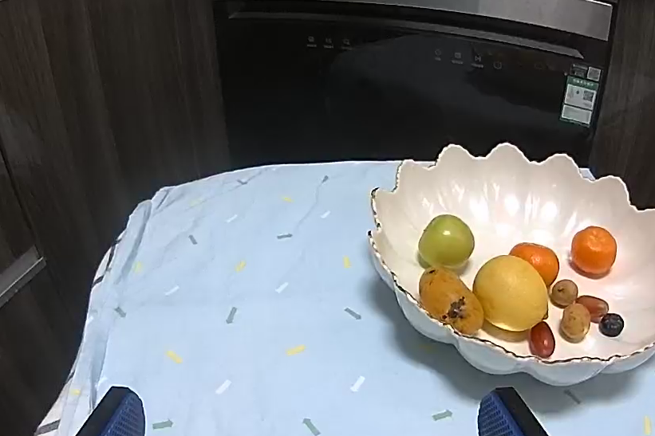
The green fruit located at (x=447, y=242) is roughly 4.7 cm across.
The estimated distance from the green fruit located at (x=447, y=242) to the white scalloped bowl located at (x=505, y=196) is 12.2 cm.
